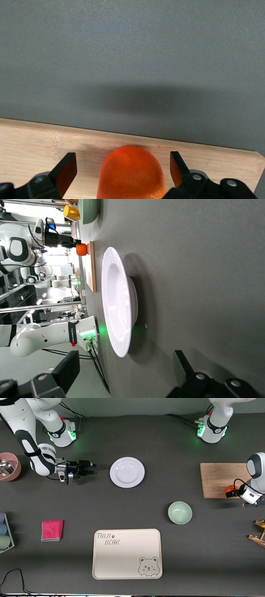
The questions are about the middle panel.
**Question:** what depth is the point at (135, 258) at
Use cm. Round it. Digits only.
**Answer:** 28

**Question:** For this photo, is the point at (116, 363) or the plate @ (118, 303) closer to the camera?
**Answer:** plate @ (118, 303)

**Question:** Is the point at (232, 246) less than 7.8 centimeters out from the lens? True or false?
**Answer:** False

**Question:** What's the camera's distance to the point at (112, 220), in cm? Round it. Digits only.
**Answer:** 39

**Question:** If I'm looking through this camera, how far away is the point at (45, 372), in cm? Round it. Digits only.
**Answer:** 80

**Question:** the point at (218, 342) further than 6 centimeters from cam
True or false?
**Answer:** True

